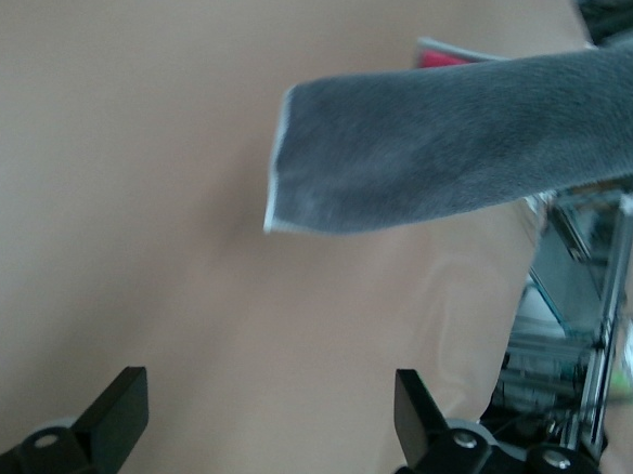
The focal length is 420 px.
The move that takes the tool tip to the towel at (376, 152), in its own frame, is 0.06 m right, 0.09 m up and 0.10 m forward.
